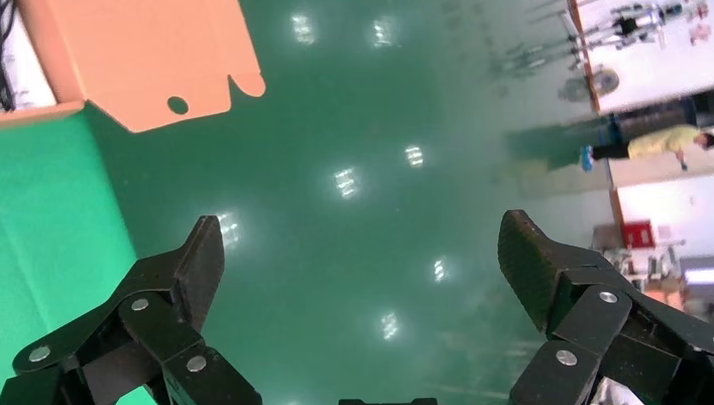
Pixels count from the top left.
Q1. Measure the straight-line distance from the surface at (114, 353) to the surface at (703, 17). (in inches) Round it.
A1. 199 in

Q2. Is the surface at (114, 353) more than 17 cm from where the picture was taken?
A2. No

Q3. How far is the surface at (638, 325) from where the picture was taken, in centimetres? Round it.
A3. 10 cm

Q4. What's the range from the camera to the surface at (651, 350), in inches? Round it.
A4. 4 in

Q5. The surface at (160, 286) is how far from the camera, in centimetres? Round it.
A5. 10 cm

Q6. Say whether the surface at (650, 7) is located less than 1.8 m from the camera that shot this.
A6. No

